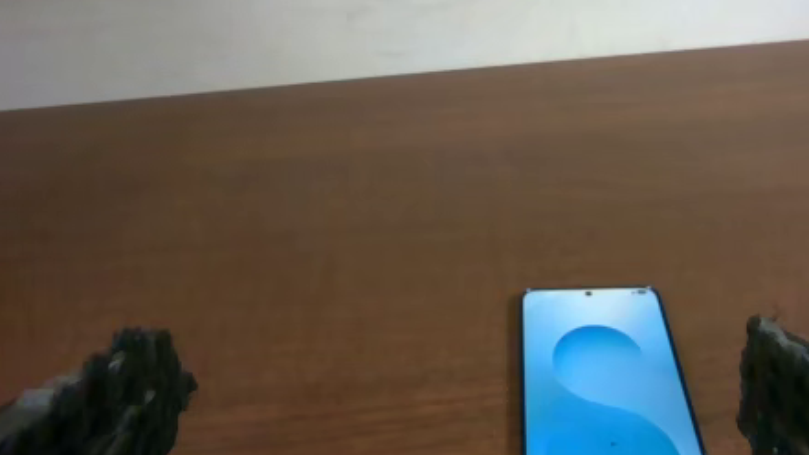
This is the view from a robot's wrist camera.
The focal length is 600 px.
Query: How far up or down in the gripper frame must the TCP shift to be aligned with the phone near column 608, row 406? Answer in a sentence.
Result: The up/down offset of the phone near column 608, row 406 from the tool axis, in the gripper frame, is 14.8cm down.
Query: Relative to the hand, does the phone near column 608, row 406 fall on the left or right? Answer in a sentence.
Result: In the photo, the phone near column 608, row 406 is found to the right of the gripper.
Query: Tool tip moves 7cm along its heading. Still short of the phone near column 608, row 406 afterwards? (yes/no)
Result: yes
